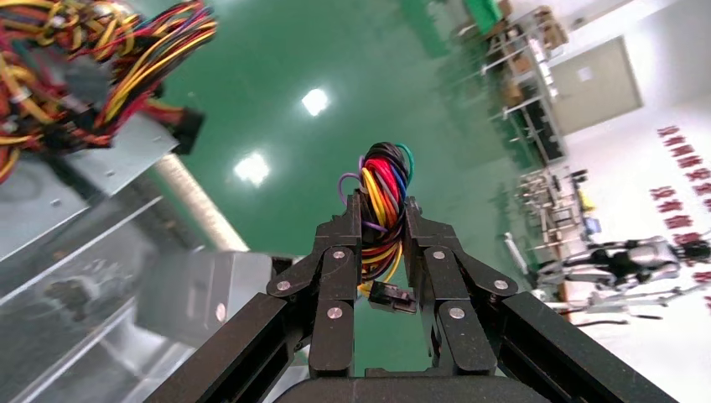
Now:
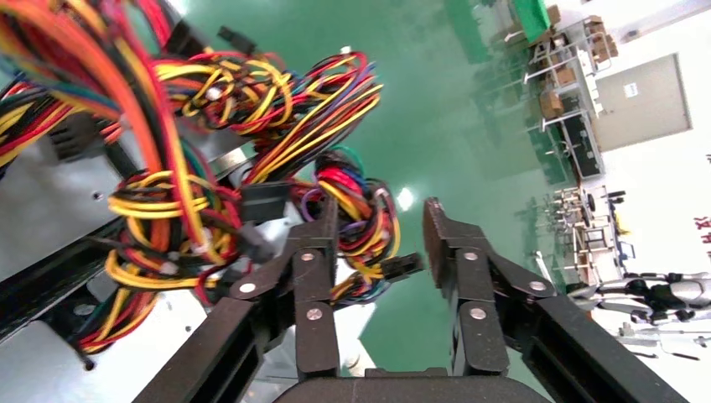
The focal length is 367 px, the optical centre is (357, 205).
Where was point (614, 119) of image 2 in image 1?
[571, 103]
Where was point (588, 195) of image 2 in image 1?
[552, 176]
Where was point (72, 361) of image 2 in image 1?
out of view
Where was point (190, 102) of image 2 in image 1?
[43, 32]
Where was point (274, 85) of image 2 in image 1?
[113, 19]
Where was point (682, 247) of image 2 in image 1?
[641, 217]
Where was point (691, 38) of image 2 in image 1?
[632, 22]
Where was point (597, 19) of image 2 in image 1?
[545, 9]
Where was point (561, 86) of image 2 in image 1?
[518, 75]
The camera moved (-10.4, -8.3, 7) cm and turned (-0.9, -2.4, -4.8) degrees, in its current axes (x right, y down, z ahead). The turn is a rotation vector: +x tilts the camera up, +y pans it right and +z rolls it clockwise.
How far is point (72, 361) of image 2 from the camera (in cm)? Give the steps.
In image 1: out of view, so can't triangulate
Estimated depth ≈ 14.7 cm
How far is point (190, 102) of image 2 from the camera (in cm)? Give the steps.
In image 1: (43, 32)
Lens distortion: small
Without the rotation = (43, 32) rotated by (0.9, 2.4, 4.8) degrees = (82, 6)
Parallax in x = 82 - 190 = -108 px
Pixels from centre = 82 - 357 = -275 px
Depth = (focal length · move right - pixels from centre · move ahead) / parallax = (367 · (-10.4) - (-275) · 7) / (-108) = (-3816.8 - (-1925)) / (-108) = -1891.8 / (-108) = 17.5 cm
